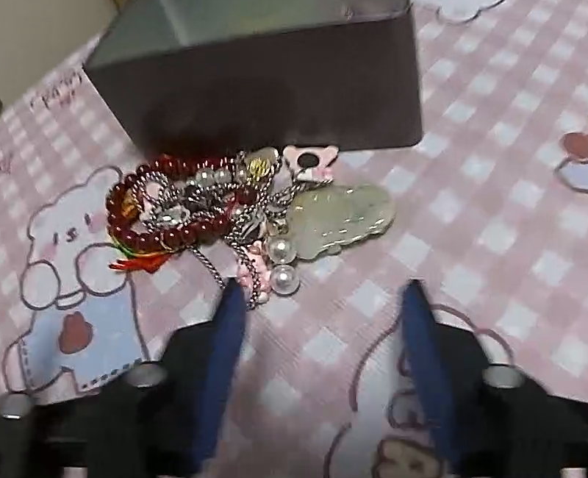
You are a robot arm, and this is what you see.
true distance point <563, 131> to point <218, 367>: 6.9 inches.
depth reading for point <528, 98>: 7.4 inches.
point <218, 367> camera range: 3.7 inches.
point <563, 18> depth (from camera): 8.2 inches.
point <155, 157> to point <193, 407> straight line: 6.7 inches.
point <495, 159> depth value: 7.0 inches.
less depth (point <563, 131> vs point <193, 407>): Point <193, 407>.
